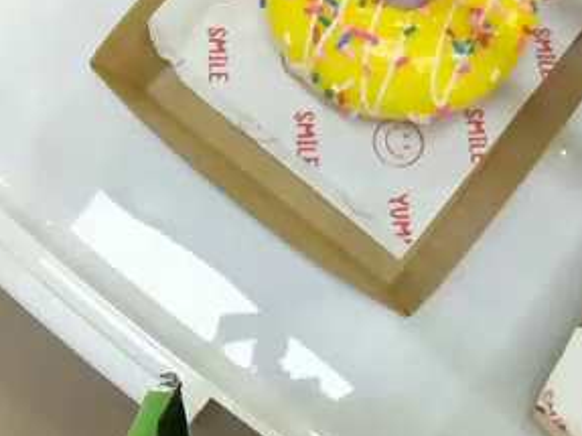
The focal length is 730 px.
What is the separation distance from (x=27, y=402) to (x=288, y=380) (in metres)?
0.10

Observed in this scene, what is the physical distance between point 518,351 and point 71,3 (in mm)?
203

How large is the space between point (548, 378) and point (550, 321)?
2.7cm

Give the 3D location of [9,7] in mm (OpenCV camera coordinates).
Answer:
(-106, -77, 254)

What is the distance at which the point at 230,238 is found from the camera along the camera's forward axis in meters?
0.25

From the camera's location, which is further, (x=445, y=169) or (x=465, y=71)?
(x=445, y=169)

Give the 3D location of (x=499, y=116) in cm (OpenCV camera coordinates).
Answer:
(7.4, -3.6, 25.3)

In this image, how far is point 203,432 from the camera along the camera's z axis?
0.813 ft

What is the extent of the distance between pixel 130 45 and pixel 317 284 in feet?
0.33

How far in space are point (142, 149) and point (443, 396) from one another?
13.3 centimetres

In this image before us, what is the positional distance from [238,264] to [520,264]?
0.320 ft

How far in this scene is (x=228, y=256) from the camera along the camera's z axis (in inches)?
9.79

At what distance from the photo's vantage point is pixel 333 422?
24.0 cm

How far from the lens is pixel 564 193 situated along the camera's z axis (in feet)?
0.83

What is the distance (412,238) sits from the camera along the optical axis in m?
0.25

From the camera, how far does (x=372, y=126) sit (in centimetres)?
25.5

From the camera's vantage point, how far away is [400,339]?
0.25 m

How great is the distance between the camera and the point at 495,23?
0.23m

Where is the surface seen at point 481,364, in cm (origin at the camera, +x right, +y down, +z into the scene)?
(6.5, 5.0, 24.5)

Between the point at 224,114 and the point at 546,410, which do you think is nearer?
the point at 546,410
